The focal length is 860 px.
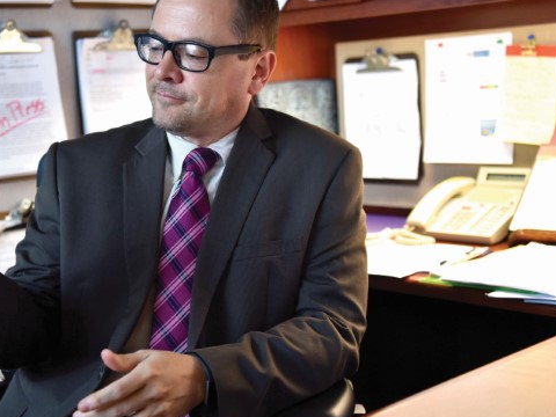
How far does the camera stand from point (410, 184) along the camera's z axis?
233 centimetres

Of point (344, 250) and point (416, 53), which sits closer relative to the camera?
point (344, 250)

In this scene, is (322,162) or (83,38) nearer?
(322,162)

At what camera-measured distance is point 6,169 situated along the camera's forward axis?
1.97 meters

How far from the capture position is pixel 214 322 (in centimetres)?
140

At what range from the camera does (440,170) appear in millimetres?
2266

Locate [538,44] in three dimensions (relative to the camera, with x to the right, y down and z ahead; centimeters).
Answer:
(61, -38, 204)

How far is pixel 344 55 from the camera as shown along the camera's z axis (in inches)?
94.7

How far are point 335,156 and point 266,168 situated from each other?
0.12m

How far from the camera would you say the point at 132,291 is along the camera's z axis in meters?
1.39

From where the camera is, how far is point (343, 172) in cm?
149

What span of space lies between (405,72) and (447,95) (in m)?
0.14

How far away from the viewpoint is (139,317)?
55.0 inches

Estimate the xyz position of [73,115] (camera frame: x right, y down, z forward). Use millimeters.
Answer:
(-512, -234, 2122)

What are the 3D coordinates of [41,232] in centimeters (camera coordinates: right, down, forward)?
(-41, 4, 147)

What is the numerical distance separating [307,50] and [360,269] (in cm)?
108

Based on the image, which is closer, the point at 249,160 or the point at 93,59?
the point at 249,160

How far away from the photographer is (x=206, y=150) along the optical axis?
1478 mm

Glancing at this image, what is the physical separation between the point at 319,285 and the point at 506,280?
368 mm

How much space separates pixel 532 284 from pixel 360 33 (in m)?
1.08

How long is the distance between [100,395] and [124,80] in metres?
1.24
